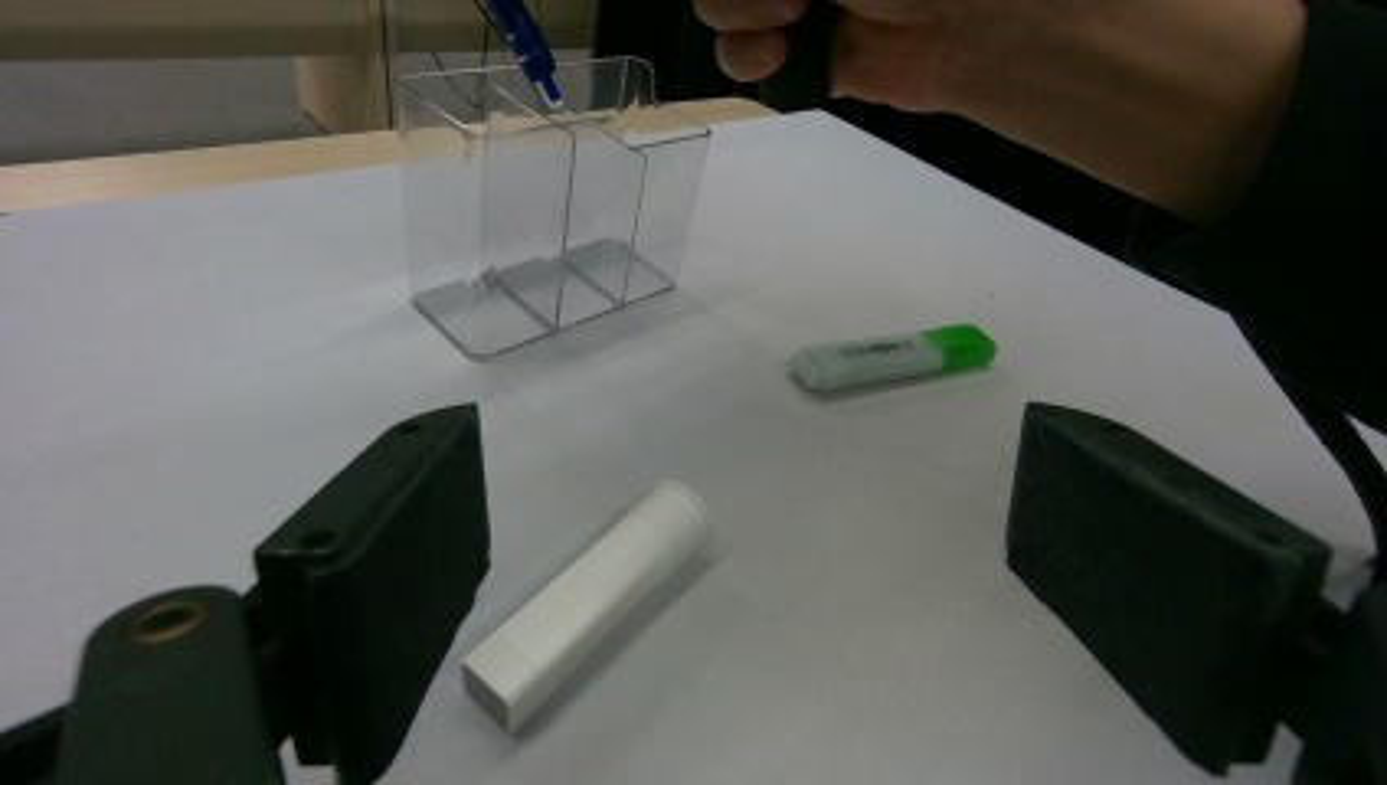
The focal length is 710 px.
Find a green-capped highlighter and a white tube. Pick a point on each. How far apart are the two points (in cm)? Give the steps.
Green-capped highlighter: at (891, 358), depth ≈ 34.9 cm
White tube: at (596, 596), depth ≈ 20.7 cm
Offset across the image ≈ 14.7 cm
Depth offset = 34.9 − 20.7 = 14.2 cm
Total distance = √(offset across the image² + depth offset²) = √(14.7² + 14.2²) = 20.4 cm
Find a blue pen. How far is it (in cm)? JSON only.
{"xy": [528, 50], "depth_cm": 24.8}
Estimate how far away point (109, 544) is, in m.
0.21
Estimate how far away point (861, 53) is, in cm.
22.1
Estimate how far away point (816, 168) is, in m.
0.56
